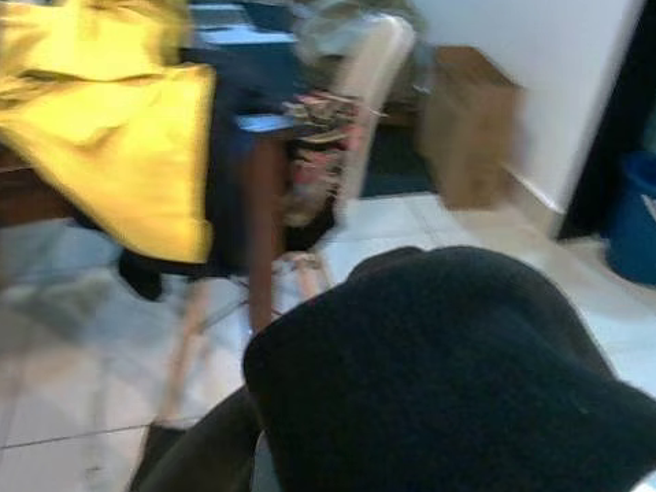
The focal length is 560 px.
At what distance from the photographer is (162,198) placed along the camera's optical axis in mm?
563

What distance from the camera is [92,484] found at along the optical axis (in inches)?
39.50

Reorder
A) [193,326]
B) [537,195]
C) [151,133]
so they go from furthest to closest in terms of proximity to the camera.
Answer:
[537,195]
[193,326]
[151,133]

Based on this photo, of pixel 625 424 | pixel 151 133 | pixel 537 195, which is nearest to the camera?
pixel 625 424

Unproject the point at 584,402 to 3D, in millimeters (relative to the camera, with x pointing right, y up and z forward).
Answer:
(43, -26, 94)

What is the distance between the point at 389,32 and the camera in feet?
2.889

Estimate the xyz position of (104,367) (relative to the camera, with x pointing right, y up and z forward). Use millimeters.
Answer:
(-490, -268, 1215)

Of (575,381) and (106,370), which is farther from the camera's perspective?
(106,370)

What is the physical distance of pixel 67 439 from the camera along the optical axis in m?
1.078

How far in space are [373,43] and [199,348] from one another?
75.9 centimetres

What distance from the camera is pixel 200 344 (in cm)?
128.2

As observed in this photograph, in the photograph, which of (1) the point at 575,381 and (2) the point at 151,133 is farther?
(2) the point at 151,133

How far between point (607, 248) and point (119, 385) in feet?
4.327

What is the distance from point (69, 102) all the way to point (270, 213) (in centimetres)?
25.0

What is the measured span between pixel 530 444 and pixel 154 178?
52.2 centimetres

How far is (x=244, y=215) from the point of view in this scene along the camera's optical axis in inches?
26.66

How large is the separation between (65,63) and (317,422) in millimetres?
584

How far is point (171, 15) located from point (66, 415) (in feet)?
2.762

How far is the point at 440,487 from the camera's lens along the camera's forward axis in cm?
8.9

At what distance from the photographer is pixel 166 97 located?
590mm

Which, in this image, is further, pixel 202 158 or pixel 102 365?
pixel 102 365

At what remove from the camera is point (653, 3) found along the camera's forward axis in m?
1.271

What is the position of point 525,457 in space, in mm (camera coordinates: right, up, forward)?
(32, -34, 90)
